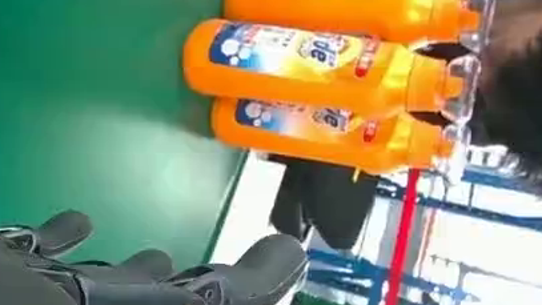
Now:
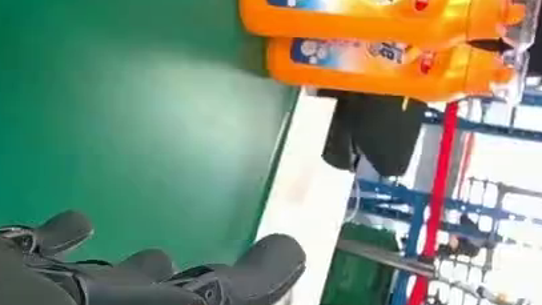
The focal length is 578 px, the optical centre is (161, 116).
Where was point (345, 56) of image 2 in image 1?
[289, 120]
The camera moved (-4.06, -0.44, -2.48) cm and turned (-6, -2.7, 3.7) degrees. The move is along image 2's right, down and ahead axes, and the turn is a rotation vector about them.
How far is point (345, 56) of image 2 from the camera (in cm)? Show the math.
Match in image 1: (289, 120)
Lens distortion: small
With the camera's turn undone = (289, 120) rotated by (6, 2.7, -3.7) degrees = (317, 50)
Parallax in x = 317 - 345 = -28 px
Pixels from centre = 317 - 161 = 156 px
Depth = (focal length × move right - pixels from centre × move ahead) / parallax = (578 × (-4.06) - 156 × (-2.48)) / (-28) = (-2346.68 - (-386.88)) / (-28) = -1959.8 / (-28) = 70.0 cm
